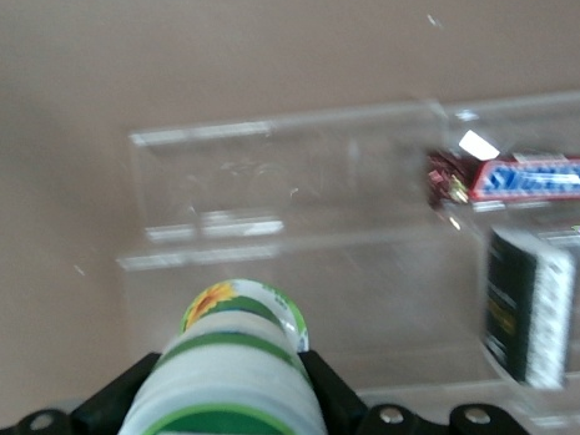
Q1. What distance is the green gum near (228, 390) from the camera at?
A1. About 0.109 m

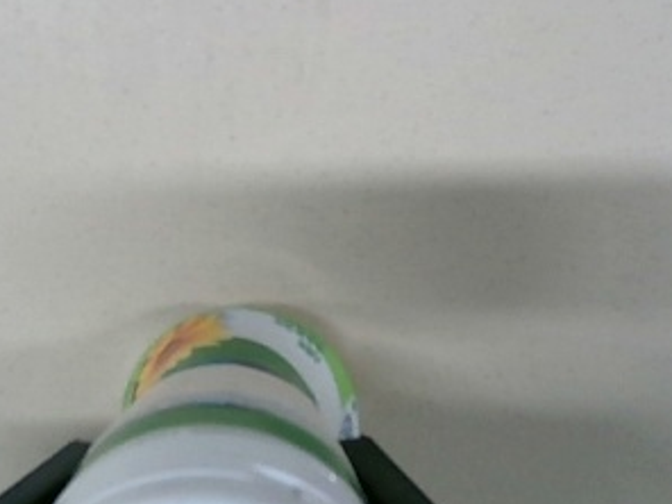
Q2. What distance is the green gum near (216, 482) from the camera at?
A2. About 0.115 m

